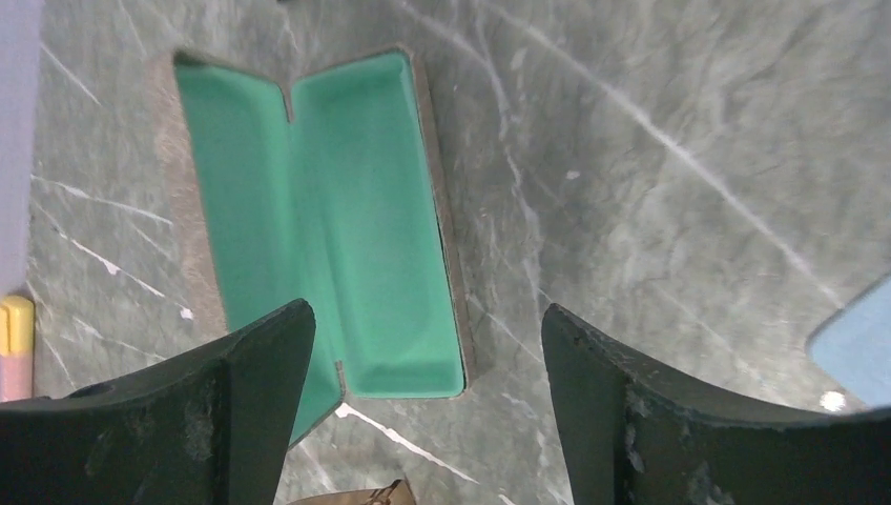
Question: Could you tell me how far to the left or right the light-blue cloth at (849, 346) is from the fingers?
Answer: Right 157mm.

